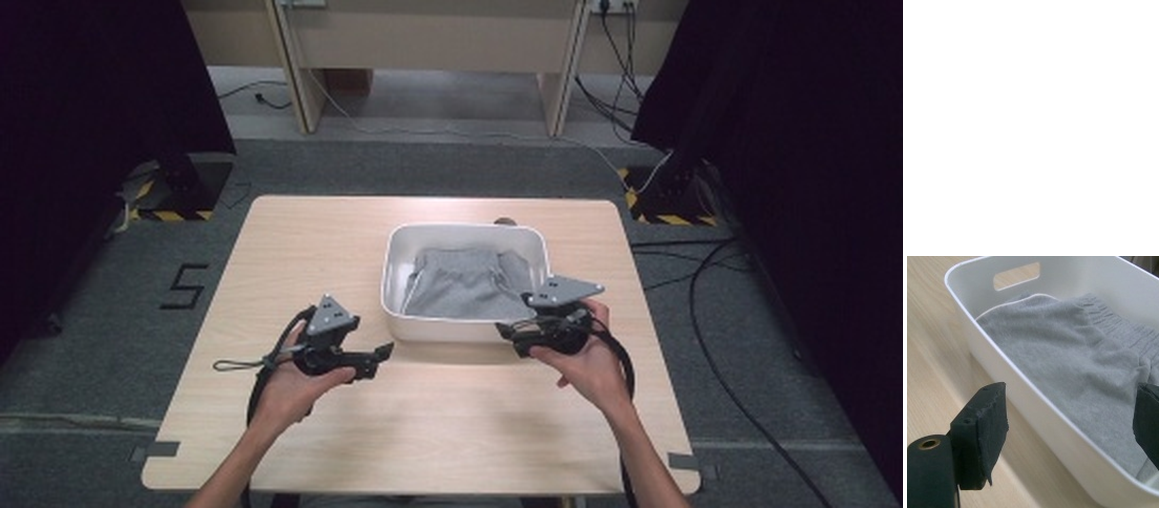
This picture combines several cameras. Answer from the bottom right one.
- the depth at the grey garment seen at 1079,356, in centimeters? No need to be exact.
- About 26 cm.
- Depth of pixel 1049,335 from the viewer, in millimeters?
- Looks like 265 mm.
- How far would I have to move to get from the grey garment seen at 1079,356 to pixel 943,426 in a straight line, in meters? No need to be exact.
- ~0.16 m
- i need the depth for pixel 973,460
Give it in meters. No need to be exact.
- About 0.07 m.
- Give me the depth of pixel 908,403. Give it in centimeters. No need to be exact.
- I'd say 25 cm.
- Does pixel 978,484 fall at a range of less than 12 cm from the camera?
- Yes
